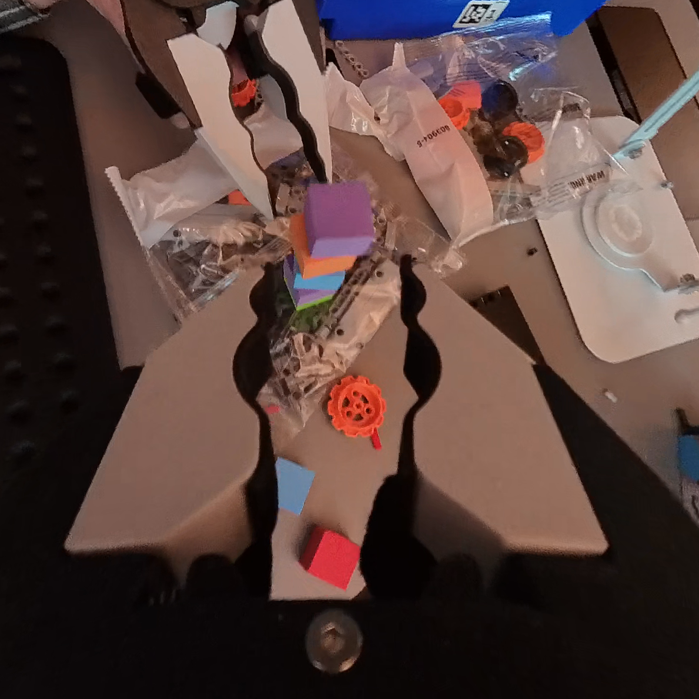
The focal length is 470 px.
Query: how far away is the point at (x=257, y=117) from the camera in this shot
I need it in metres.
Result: 0.315 m
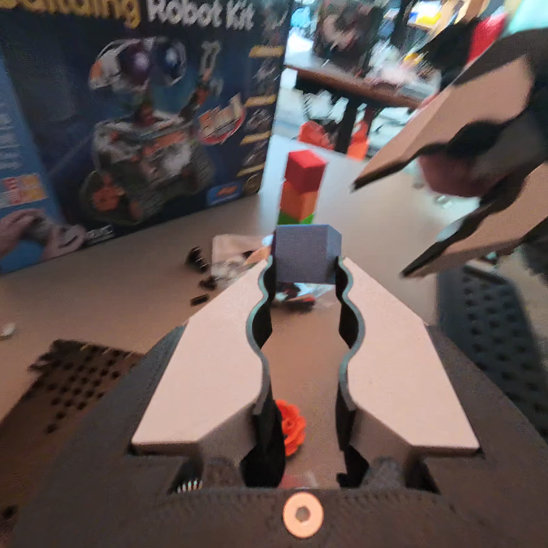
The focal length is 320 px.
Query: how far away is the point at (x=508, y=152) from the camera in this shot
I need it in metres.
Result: 0.182 m
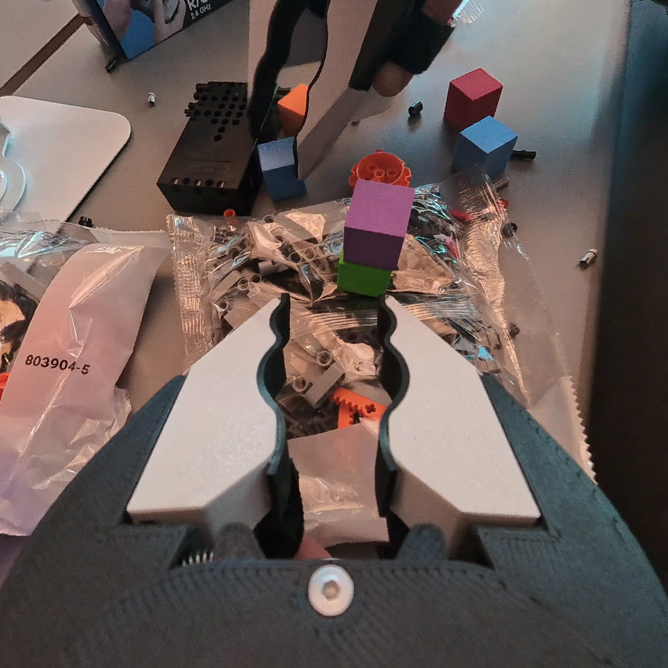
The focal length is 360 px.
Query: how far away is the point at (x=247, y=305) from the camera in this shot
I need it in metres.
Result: 0.193 m
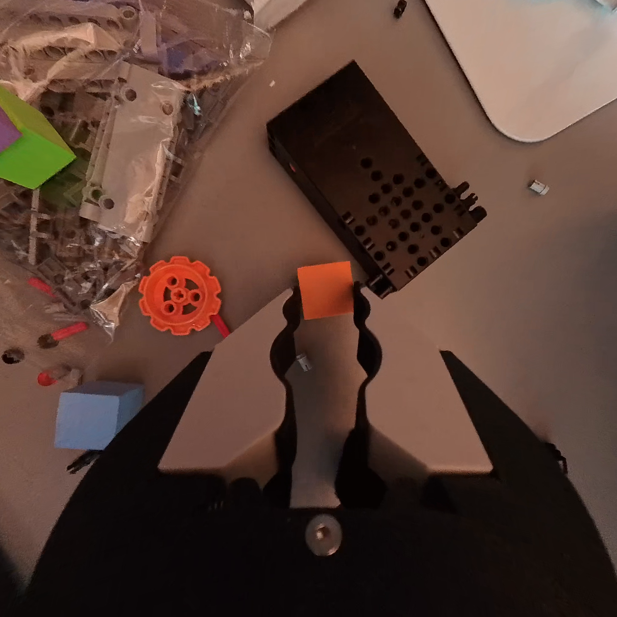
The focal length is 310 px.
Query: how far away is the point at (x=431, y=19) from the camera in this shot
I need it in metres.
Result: 0.189 m
